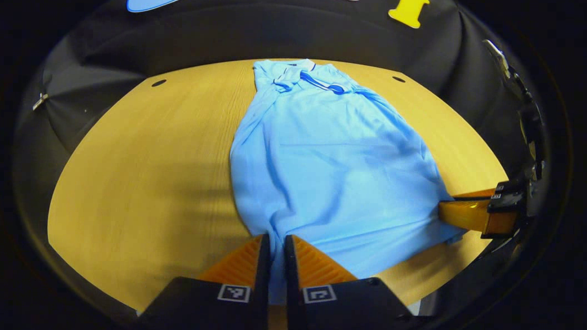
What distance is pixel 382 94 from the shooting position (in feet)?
1.223

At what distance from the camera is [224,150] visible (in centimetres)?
21.7

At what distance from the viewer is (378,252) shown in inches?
5.50

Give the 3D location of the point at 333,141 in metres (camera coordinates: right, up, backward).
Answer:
(0.054, 0.035, -0.237)

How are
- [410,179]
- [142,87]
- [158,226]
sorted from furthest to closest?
[142,87], [410,179], [158,226]

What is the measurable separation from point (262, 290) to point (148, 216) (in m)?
0.158

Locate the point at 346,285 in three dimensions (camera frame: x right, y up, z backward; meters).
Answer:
(0.028, -0.070, -0.069)

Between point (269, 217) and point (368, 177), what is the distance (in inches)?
4.84

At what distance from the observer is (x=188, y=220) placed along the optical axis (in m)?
0.150

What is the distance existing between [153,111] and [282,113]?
28.3 centimetres

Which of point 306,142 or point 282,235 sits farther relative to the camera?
point 306,142

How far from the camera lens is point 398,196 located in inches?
7.12

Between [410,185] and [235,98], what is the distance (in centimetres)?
33.1

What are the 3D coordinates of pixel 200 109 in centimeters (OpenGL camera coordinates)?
(-16.8, 11.5, -28.2)

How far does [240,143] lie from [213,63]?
52.5 centimetres

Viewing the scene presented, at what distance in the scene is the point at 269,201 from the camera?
174 millimetres

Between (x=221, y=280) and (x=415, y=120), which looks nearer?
(x=221, y=280)

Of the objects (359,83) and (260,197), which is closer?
(260,197)

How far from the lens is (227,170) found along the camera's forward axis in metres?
0.196

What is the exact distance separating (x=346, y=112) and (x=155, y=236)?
33.6 cm

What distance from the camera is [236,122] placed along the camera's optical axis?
0.848 ft

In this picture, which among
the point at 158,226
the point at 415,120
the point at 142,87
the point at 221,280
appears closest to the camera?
the point at 221,280

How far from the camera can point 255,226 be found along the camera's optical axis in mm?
152
